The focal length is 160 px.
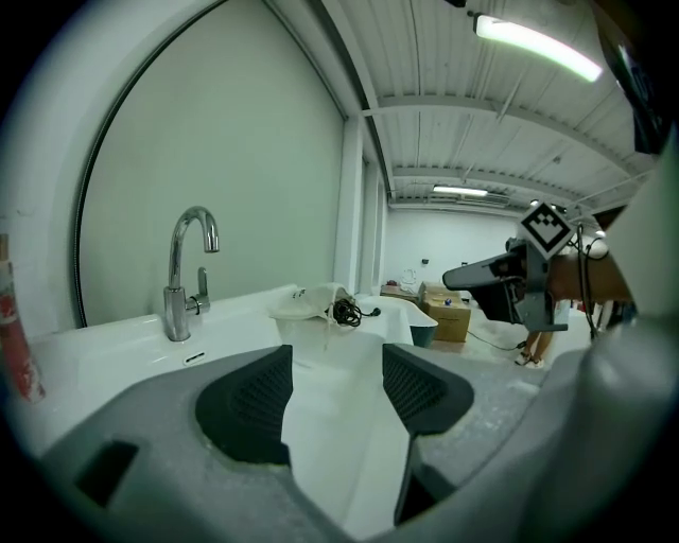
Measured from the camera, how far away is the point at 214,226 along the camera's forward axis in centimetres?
21.6

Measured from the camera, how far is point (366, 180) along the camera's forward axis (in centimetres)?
237.8

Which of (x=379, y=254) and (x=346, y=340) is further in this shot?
(x=379, y=254)

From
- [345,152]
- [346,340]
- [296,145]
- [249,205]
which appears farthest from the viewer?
[345,152]

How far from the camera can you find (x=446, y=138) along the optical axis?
1767 millimetres

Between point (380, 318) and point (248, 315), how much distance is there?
0.43 meters

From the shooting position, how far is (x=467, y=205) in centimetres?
327.5

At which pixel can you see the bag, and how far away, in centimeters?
[311,304], 46.1 centimeters

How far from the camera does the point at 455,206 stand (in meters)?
3.42

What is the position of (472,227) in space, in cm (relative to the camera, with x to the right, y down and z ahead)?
(359.4, -114.5, 354.9)

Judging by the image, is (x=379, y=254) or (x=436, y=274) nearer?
(x=379, y=254)

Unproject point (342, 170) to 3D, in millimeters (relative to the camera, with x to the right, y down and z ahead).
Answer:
(21, -1010, 1473)

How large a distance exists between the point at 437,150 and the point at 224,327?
339.4 centimetres

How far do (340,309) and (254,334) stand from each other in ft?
0.84

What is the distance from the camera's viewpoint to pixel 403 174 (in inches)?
111.83

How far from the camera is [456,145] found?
1.85 meters

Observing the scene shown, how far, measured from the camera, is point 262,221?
69.1 centimetres

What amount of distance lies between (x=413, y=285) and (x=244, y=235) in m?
4.12
